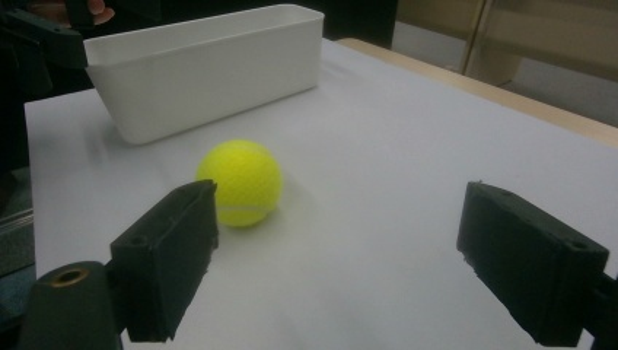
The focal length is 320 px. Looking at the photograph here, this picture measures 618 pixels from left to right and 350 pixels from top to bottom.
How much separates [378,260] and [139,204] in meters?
0.210

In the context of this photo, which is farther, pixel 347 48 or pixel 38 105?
pixel 347 48

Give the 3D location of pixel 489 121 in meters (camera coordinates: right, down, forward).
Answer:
(0.216, -0.064, 0.376)

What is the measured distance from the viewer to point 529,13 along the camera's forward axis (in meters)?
1.340

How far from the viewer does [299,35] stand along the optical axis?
38.7 centimetres

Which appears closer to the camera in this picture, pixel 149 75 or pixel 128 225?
pixel 128 225

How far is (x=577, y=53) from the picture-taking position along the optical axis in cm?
125.5

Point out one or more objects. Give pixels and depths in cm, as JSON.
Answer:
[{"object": "bin", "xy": [203, 69], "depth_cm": 33.9}, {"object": "ball", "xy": [239, 181], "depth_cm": 21.7}]

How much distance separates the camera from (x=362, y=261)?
0.231 m

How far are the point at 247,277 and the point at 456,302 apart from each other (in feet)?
0.466

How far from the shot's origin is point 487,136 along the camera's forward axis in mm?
352

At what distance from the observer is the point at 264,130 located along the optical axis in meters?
0.369

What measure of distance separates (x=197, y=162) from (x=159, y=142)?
0.067 meters

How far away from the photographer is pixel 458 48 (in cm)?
231.3

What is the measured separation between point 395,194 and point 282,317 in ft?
0.478

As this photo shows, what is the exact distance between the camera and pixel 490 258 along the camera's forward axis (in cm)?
8.2

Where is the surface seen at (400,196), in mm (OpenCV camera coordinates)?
(82, 18, 282)
